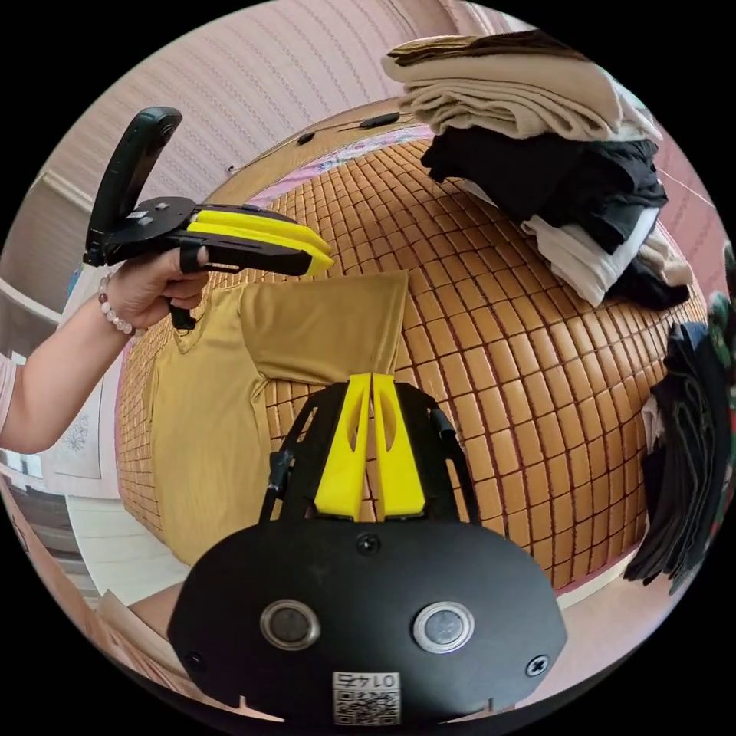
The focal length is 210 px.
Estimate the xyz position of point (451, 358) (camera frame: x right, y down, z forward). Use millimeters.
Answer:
(67, -14, 167)

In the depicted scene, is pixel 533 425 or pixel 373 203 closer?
pixel 533 425

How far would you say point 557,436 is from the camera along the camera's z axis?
0.127 m

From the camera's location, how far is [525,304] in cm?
15.6

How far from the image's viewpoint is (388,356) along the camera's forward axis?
0.610 ft

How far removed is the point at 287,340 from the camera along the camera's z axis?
231 millimetres

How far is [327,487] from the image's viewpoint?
0.204 ft

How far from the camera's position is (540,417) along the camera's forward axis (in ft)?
0.445

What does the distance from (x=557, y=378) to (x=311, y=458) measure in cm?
18.8

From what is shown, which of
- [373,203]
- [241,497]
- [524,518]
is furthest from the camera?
[373,203]

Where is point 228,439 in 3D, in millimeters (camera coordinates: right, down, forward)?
(-177, 80, 228)

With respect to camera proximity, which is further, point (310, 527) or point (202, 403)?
point (202, 403)

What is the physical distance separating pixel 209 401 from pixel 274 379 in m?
0.137

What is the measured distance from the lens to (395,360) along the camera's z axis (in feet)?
0.600

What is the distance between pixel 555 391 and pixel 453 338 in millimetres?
98

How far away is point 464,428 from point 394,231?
0.230 meters

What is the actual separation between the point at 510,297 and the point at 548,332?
0.151 ft

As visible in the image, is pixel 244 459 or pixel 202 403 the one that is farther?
pixel 202 403

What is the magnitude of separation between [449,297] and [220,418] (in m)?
0.308

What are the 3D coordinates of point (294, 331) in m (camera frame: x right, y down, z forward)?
(-0.086, -0.050, 0.232)

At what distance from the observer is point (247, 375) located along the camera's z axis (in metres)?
0.242

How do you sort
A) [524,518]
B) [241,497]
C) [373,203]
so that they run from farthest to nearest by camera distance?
[373,203]
[241,497]
[524,518]

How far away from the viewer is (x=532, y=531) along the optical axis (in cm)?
11.4
